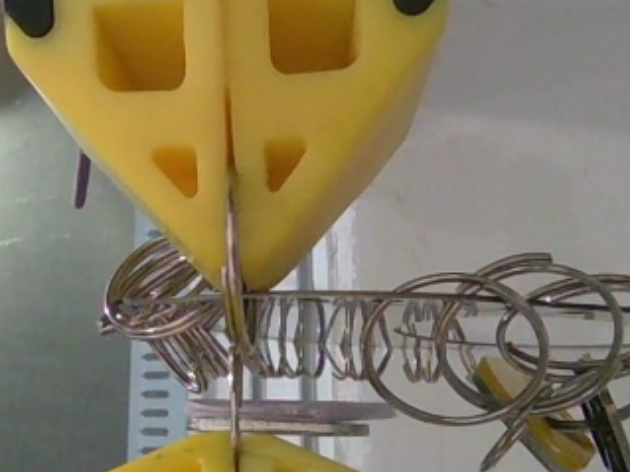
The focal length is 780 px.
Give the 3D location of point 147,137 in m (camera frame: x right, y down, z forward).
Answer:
(-0.019, -0.011, 0.087)

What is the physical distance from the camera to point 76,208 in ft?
1.65

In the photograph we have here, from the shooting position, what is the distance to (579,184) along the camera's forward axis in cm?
40.3

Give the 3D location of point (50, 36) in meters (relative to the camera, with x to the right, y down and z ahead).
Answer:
(-0.031, -0.023, 0.086)

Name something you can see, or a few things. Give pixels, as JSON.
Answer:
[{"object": "keyring", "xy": [395, 328]}, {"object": "brassy-yellow key", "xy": [548, 433]}, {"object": "flat pale key", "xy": [297, 415]}]

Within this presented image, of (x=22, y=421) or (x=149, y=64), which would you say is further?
(x=22, y=421)

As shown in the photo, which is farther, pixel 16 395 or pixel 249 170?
pixel 16 395

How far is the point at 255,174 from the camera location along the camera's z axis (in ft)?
0.29

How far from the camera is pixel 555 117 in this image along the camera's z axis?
16.28 inches

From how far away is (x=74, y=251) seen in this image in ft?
1.64

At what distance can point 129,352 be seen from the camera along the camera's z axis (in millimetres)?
469

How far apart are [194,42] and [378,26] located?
0.02 meters

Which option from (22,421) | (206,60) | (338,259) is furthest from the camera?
(22,421)

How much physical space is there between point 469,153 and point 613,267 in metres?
0.09

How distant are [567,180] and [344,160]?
0.34 m

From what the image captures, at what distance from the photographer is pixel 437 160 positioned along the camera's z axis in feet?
1.41

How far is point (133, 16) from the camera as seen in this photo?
0.09m

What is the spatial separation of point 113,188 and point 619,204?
11.76 inches
